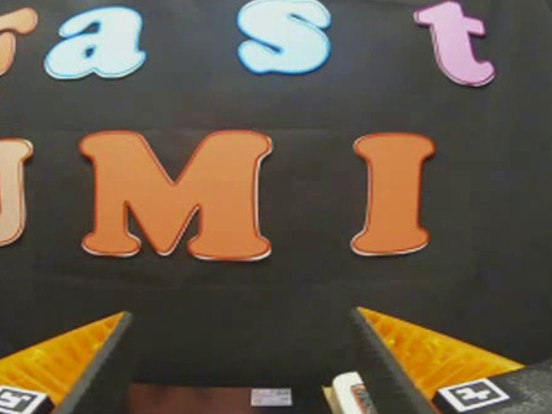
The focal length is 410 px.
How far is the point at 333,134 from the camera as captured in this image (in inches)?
32.61

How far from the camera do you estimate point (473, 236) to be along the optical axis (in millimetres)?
849

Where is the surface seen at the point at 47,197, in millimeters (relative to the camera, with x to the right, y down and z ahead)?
(-496, -16, 789)

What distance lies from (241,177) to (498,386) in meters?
0.749

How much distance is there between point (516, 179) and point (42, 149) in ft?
3.626

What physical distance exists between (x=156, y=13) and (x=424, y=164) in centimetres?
72.9

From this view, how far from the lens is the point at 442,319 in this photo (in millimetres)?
842

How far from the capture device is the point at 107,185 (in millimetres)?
792

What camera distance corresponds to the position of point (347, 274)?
82.8 centimetres

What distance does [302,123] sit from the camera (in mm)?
825

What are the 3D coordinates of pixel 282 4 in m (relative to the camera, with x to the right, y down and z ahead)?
(0.023, -0.535, 0.833)

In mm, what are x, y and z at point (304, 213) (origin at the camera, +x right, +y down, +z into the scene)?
(58, 16, 821)

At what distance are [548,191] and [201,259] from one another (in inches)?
33.86

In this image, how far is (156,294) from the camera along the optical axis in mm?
801

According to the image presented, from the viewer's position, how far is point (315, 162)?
32.42 inches

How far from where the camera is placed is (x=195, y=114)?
0.813 metres

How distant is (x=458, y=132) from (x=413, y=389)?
87.8 cm

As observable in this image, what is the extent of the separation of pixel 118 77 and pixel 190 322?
24.82 inches
